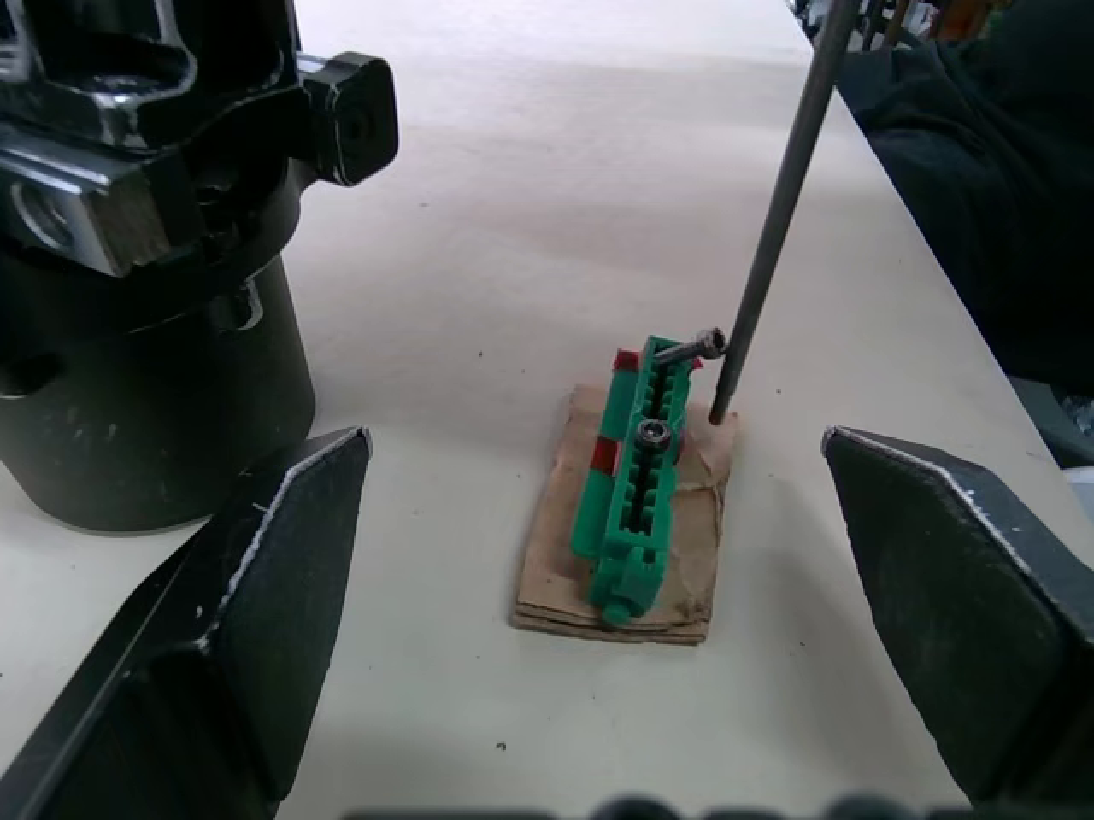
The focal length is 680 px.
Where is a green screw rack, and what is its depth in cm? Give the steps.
Position in the image: (624, 511)
Opposite edges: (588, 474), (673, 486)
Apparent size = √((673 - 588)² + (486 - 474)²) = 86 px
Actual size ≈ 1.3 cm
Depth = focal length × actual size / apparent size = 680 × 1.3 / 86 = 10.3 cm
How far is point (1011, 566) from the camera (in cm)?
6.2
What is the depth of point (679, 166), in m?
0.206
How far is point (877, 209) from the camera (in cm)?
19.3
